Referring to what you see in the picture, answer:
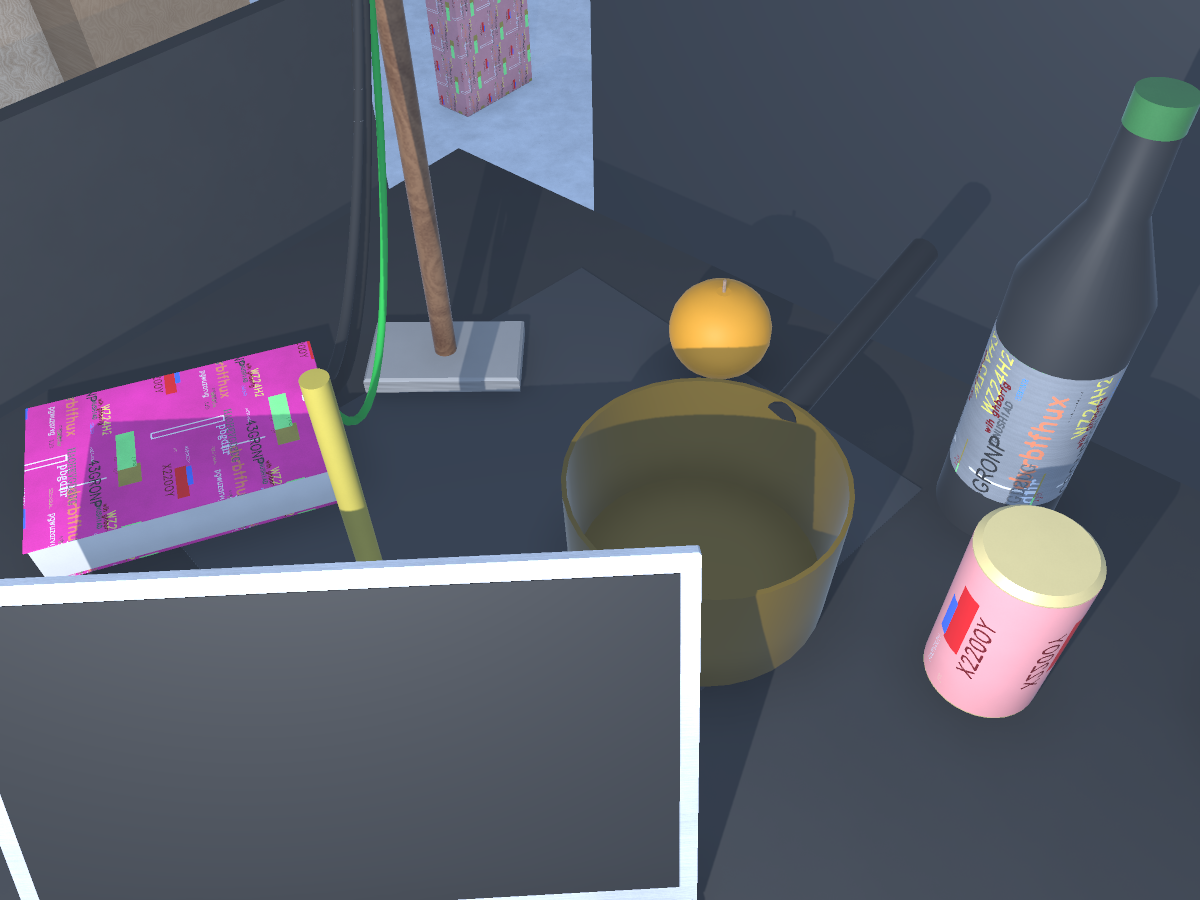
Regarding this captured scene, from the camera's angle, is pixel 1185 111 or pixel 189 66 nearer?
pixel 1185 111

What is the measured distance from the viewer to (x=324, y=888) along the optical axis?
19.29 inches

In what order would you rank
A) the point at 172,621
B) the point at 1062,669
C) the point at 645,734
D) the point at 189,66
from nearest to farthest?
the point at 172,621
the point at 645,734
the point at 1062,669
the point at 189,66

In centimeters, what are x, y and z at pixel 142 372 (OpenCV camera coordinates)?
(-36.2, -6.1, 79.2)

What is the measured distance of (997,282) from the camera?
3.159ft

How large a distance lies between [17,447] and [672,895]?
56.9cm

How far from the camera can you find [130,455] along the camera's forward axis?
683 mm

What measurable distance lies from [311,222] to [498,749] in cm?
79.4

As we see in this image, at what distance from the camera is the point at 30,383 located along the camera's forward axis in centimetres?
92.5

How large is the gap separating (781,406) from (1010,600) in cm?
18.5

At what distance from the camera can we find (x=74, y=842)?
1.544ft

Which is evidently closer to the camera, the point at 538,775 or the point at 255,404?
the point at 538,775

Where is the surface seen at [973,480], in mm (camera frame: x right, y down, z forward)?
(240, 20, 644)

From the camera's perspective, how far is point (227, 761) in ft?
1.491

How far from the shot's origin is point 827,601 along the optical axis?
0.638 metres

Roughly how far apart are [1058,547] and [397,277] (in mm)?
581

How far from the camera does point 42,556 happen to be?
63.7cm
